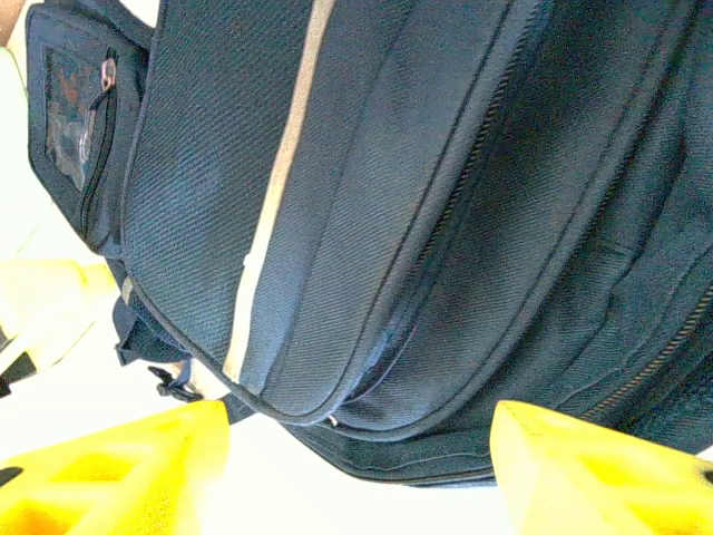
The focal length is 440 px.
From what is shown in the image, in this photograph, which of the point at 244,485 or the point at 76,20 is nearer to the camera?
the point at 76,20

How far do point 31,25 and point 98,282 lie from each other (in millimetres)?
200

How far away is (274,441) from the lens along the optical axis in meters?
0.335

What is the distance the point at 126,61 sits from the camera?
22.0 cm

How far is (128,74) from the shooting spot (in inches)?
8.64

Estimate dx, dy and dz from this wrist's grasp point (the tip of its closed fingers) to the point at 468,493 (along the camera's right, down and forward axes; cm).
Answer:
(6.3, 9.3, 14.8)

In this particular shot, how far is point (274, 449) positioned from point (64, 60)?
0.999 feet

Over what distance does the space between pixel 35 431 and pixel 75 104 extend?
0.610 meters

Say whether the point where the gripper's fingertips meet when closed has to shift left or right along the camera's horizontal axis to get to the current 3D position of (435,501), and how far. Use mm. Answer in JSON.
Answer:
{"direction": "right", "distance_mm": 47}

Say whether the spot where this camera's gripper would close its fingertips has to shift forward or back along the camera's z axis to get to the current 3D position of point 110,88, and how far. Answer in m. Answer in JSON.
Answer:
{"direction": "forward", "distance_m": 0.139}

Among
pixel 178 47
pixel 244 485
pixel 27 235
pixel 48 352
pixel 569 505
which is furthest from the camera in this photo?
pixel 27 235

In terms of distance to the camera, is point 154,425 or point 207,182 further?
point 207,182

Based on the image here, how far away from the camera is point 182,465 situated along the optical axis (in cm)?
7.2

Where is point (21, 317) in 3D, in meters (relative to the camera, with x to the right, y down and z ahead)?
(-0.142, 0.022, 0.185)

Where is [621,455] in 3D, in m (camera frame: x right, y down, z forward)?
(0.043, 0.031, 0.070)

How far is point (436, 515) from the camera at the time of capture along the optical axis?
257mm

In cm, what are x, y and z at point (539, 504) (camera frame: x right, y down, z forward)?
(3.1, 3.9, 7.1)

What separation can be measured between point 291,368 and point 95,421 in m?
0.498

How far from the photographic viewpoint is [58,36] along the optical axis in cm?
27.3

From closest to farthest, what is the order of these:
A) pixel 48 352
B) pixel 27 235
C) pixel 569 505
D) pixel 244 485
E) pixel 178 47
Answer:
pixel 569 505 → pixel 178 47 → pixel 48 352 → pixel 244 485 → pixel 27 235

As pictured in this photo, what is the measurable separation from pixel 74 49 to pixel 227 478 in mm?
344

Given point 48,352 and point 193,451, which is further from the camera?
point 48,352

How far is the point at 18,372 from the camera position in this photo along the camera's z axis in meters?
0.228

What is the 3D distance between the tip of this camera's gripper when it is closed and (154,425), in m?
0.041

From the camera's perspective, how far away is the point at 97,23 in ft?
0.794

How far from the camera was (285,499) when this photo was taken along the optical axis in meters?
0.337
